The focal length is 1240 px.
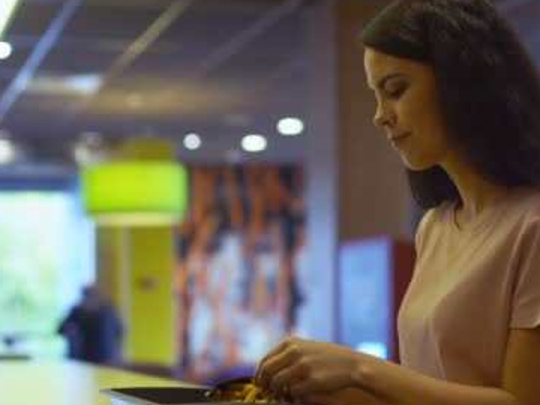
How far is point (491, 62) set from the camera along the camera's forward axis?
1371 millimetres

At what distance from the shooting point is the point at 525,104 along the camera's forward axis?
137 cm

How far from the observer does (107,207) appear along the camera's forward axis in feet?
36.9

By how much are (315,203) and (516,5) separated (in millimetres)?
1588

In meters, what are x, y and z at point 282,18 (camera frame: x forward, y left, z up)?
(7.58, -0.08, 1.12)

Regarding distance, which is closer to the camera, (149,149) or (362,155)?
(362,155)

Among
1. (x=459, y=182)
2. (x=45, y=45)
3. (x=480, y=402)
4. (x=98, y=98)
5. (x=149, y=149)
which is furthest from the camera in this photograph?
(x=149, y=149)

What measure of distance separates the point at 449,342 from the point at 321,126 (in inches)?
229

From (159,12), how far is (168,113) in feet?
12.8

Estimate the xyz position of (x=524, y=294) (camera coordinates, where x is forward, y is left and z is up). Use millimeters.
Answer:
(1311, -266, -97)

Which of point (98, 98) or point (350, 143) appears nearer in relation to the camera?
point (350, 143)

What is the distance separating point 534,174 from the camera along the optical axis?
136cm

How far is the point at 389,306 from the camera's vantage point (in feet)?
20.1

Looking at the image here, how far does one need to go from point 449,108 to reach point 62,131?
11333mm

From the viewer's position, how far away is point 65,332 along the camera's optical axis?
1160 centimetres

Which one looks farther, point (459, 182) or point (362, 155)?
point (362, 155)

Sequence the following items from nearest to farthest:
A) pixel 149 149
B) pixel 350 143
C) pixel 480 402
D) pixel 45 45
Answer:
pixel 480 402
pixel 350 143
pixel 45 45
pixel 149 149

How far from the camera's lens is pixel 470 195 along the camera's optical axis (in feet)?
4.85

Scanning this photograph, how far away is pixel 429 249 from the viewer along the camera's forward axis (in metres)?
1.55

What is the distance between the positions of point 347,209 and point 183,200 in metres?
4.86

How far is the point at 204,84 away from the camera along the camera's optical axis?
984cm

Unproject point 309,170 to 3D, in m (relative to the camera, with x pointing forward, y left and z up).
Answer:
(7.38, -0.24, 0.19)

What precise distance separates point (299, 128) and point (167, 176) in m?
1.61
